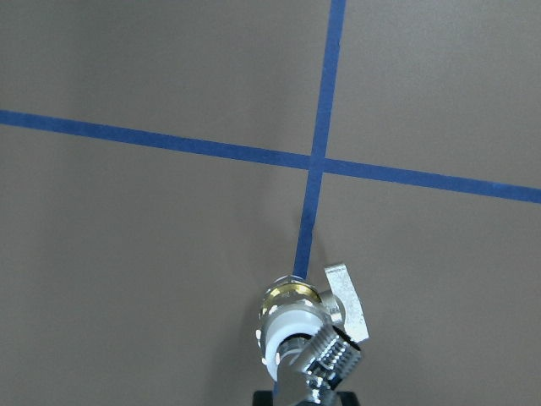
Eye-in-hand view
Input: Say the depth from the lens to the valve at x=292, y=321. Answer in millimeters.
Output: Roughly 192 mm.
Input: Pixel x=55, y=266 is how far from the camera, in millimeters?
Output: Roughly 276 mm.
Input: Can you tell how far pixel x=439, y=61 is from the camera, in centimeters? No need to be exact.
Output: Roughly 26 cm.
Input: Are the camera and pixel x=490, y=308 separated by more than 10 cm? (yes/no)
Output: Yes.
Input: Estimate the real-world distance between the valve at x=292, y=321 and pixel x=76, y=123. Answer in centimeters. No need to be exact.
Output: Roughly 20 cm.
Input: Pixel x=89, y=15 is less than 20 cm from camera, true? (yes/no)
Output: No.
